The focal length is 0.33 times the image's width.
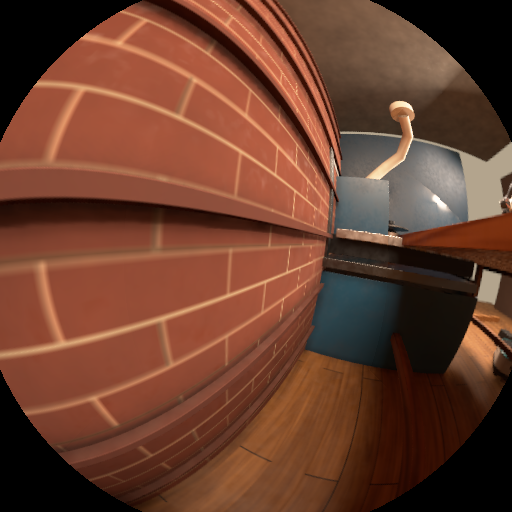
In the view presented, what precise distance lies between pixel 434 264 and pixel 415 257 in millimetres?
153

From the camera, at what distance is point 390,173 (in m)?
1.75

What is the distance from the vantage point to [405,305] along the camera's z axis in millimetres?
636

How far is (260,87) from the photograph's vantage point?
0.684 ft

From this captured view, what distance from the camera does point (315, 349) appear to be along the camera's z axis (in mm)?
938

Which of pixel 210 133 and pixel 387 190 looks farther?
pixel 387 190

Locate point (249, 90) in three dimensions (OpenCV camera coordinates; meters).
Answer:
(-0.011, -0.282, 0.189)

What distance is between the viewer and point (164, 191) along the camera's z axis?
11.1cm

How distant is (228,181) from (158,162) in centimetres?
9.9

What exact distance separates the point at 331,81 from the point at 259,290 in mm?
2875

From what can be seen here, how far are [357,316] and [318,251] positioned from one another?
470 mm

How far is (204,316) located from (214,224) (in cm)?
11.8

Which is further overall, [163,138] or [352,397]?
[352,397]

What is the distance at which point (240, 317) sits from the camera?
27.4 cm

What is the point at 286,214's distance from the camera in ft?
1.21

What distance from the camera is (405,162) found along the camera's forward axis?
1566 mm

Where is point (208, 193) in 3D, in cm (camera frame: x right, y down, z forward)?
(-4.5, -6.0, 15.0)

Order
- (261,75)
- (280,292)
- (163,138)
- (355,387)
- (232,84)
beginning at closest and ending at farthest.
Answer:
(163,138), (232,84), (261,75), (280,292), (355,387)

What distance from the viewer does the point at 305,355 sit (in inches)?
36.07

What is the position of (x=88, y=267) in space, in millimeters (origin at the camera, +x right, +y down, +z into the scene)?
(-129, 9, 84)

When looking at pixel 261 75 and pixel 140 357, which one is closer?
pixel 140 357

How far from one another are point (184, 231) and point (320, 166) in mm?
624

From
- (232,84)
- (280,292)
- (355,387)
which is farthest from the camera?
(355,387)
